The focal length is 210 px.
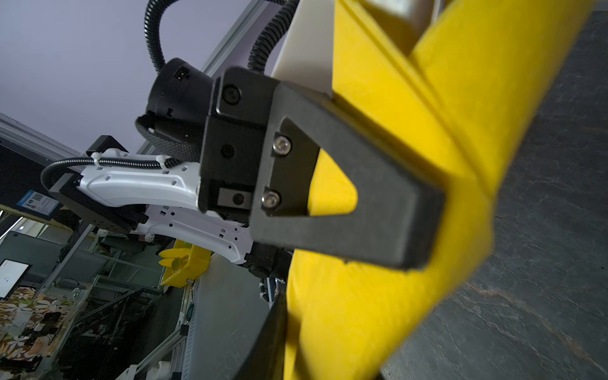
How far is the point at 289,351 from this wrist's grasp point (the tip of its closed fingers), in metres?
0.019

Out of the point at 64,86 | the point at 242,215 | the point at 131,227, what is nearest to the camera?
the point at 242,215

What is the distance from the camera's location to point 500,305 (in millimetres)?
275

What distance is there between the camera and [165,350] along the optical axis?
688mm

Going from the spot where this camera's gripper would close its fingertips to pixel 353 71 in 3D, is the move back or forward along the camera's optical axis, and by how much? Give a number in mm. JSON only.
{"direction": "back", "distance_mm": 29}

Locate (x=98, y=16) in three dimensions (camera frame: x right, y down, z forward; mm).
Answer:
(-431, -318, 439)

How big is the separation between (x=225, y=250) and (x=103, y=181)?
21.3 centimetres

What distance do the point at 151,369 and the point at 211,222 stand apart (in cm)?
65.9

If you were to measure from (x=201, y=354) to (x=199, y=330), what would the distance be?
74 millimetres

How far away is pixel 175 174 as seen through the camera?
25.3 cm

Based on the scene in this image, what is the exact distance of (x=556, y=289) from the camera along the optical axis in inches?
9.89

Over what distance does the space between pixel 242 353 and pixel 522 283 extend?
1.818 feet

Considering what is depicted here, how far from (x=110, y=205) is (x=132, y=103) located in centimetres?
37.2

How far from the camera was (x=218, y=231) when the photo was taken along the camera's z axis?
1.320 ft

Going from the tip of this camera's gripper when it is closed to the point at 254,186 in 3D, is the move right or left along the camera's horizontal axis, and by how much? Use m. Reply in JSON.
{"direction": "left", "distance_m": 0.025}

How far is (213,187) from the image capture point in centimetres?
10.8

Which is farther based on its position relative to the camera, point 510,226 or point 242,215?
point 510,226

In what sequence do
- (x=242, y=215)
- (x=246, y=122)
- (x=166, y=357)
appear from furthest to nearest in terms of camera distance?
(x=166, y=357) → (x=242, y=215) → (x=246, y=122)

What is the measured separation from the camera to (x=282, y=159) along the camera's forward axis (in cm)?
8.6

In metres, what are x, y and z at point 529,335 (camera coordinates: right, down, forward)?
(0.258, 0.167, 0.248)

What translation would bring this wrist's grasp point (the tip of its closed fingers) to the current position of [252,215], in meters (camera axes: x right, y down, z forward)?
(-0.024, -0.037, 0.001)

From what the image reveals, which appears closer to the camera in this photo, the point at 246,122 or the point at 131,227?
the point at 246,122

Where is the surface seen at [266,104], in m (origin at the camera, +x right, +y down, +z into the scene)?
(-0.018, -0.032, 0.094)

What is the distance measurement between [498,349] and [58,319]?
11.413 feet

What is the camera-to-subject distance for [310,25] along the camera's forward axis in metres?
0.098

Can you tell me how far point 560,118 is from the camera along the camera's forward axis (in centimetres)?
33.0

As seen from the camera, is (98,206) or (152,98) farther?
(98,206)
